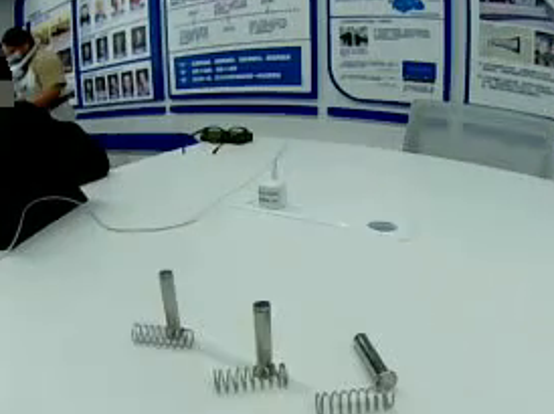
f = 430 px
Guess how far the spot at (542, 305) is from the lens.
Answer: 36.6 centimetres
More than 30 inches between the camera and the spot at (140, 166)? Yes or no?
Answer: yes
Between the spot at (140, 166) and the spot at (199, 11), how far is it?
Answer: 210.5 centimetres
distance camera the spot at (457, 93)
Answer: 201.9 centimetres
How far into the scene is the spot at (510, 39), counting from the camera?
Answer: 177.9 centimetres
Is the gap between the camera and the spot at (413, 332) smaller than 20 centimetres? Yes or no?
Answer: no
